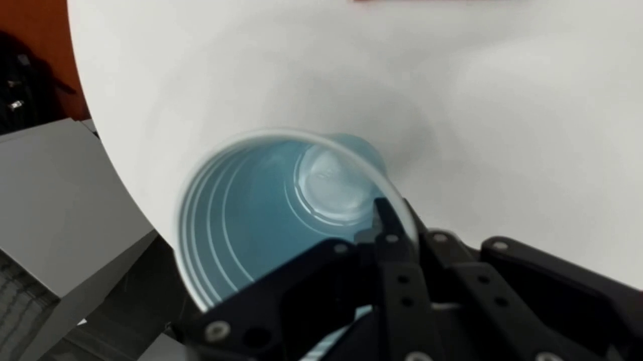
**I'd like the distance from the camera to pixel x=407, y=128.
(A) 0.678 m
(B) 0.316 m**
B

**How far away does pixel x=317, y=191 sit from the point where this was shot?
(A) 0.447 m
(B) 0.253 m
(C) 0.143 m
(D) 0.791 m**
B

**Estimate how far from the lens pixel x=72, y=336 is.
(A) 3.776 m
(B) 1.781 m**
B

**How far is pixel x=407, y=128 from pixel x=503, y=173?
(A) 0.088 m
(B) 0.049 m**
A

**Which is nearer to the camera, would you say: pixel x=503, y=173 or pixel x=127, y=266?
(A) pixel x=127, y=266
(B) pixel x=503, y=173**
B

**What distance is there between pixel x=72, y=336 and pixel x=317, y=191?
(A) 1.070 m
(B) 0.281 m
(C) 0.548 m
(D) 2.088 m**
D

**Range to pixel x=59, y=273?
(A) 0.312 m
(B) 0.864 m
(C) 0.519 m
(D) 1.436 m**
B

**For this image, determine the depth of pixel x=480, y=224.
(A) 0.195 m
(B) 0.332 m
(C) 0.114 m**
B

